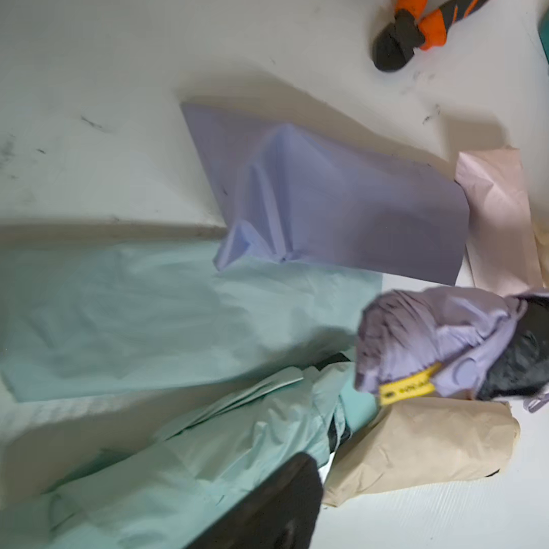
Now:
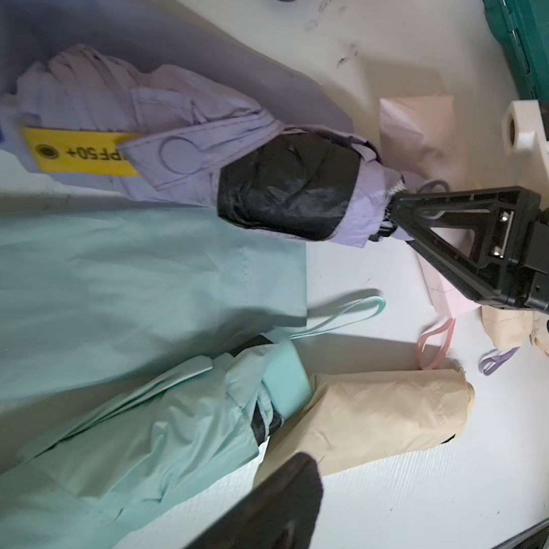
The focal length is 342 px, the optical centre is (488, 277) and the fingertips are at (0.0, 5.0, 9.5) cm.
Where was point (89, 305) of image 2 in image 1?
[219, 315]
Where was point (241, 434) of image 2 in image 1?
[319, 442]
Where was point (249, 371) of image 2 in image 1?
[331, 385]
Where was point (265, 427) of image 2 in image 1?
[337, 438]
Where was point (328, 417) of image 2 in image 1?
[390, 435]
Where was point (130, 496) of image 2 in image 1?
[232, 485]
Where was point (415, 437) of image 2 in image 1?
[463, 466]
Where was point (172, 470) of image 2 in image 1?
[265, 466]
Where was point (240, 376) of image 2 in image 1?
[324, 389]
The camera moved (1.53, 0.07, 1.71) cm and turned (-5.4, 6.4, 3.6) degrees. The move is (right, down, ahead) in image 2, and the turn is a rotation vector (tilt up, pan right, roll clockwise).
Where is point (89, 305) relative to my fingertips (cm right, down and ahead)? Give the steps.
Same point in image 1: (219, 315)
Lens distortion: small
With the camera's turn undone = (219, 315) rotated by (5.4, -6.4, -3.6) degrees = (156, 304)
Disparity in x = 156 − 89 = 67 px
Pixels from centre = 156 − 488 = -332 px
Depth = (focal length × move right − pixels from centre × move ahead) ÷ disparity = (342 × 1.53 − (-332) × 1.71) ÷ 67 = (523.26 − (-567.72)) ÷ 67 = 1090.98 ÷ 67 = 16.3 cm
Right of the camera ≈ -19.1 cm
Down from the camera ≈ 1.2 cm
From the fingertips = (right, down, depth) − fingertips = (-19.1, 1.2, 16.3) − (0.0, 5.0, 9.5) = (-19.1, -3.8, 6.8) cm
Is that point where the fingertips would close? no
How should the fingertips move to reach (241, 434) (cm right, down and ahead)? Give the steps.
Same point in image 1: (319, 442)
Lens distortion: small
With the camera's turn undone = (319, 442) rotated by (5.4, -6.4, -3.6) degrees = (287, 424)
Disparity in x = 287 − 241 = 46 px
Pixels from centre = 287 − 488 = -201 px
Depth = (focal length × move right − pixels from centre × move ahead) ÷ disparity = (342 × 1.53 − (-201) × 1.71) ÷ 46 = (523.26 − (-343.71)) ÷ 46 = 866.97 ÷ 46 = 18.8 cm
Right of the camera ≈ -13.6 cm
Down from the camera ≈ 8.1 cm
From the fingertips = (right, down, depth) − fingertips = (-13.6, 8.1, 18.8) − (0.0, 5.0, 9.5) = (-13.6, 3.1, 9.3) cm
Is that point where the fingertips would close? no
